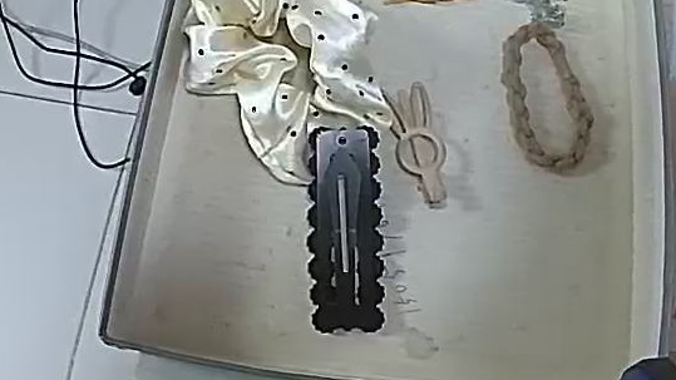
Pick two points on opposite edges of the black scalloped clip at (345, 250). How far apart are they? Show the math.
Physical span ≈ 8.0 cm
Edge pixels: (338, 128), (350, 331)
Span in pixels = √((350 - 338)² + (331 - 128)²) = 203 px
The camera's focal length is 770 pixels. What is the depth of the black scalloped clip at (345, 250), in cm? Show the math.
Distance from the camera = focal length × physical span / span in pixels = 770 × 8.0 / 203 = 30.3 cm
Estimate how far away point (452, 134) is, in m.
0.321
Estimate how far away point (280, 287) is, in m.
0.303
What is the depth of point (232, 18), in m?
0.309
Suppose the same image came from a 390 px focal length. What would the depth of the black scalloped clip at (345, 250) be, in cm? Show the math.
Distance from the camera = focal length × physical span / span in pixels = 390 × 8.0 / 203 = 15.4 cm
